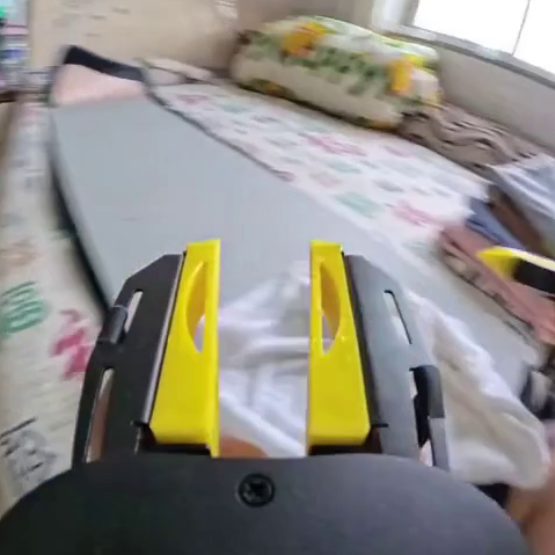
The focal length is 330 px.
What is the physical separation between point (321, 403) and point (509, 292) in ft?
2.177

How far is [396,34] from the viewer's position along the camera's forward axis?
5.421 ft

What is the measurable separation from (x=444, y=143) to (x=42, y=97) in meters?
1.874

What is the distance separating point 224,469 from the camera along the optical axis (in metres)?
0.053

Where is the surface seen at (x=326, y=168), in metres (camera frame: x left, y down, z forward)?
(-0.143, -0.311, 0.902)

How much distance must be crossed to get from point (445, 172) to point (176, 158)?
1035mm

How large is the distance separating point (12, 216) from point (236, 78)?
1620 mm

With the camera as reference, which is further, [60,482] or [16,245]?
[16,245]

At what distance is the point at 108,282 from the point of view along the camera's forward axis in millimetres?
396

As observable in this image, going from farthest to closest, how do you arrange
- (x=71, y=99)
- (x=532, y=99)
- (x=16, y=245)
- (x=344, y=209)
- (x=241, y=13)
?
(x=241, y=13)
(x=532, y=99)
(x=71, y=99)
(x=344, y=209)
(x=16, y=245)

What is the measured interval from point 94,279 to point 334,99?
1487mm

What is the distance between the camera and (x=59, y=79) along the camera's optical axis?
100.1 centimetres

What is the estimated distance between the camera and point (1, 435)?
0.239 metres

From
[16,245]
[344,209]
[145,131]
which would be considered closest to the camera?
[16,245]

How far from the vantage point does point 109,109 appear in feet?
3.373

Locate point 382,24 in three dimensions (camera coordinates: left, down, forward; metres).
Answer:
(-0.734, -1.655, 1.702)

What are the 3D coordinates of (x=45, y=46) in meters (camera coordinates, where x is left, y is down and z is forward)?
(1.314, -1.260, 1.246)

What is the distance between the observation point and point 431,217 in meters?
0.797

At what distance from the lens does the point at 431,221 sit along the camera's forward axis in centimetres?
77.9

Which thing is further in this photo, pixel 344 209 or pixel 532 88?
pixel 532 88

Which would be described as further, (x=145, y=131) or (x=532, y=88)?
(x=532, y=88)

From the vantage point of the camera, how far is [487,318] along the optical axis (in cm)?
49.5

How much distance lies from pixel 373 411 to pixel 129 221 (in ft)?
1.739
